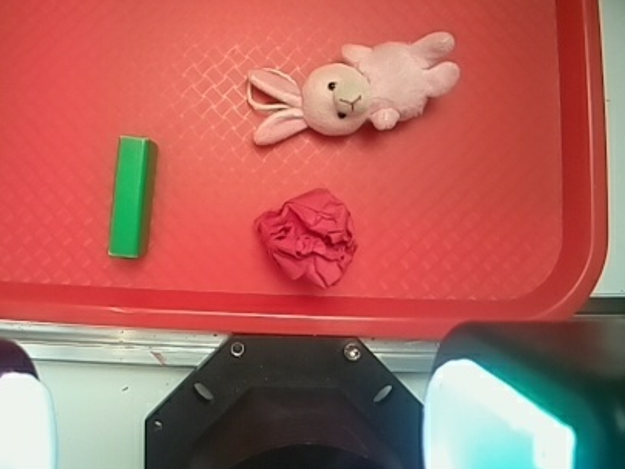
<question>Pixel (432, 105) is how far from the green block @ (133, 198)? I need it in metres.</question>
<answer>0.18 metres</answer>
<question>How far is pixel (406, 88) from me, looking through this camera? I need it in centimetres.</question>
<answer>27 centimetres</answer>
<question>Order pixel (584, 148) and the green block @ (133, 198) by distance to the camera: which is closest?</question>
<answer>the green block @ (133, 198)</answer>
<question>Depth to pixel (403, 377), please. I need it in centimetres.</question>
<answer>30 centimetres</answer>
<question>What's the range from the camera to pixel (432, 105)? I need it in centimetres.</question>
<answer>30 centimetres</answer>
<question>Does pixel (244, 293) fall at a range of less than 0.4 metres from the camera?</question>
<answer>yes</answer>
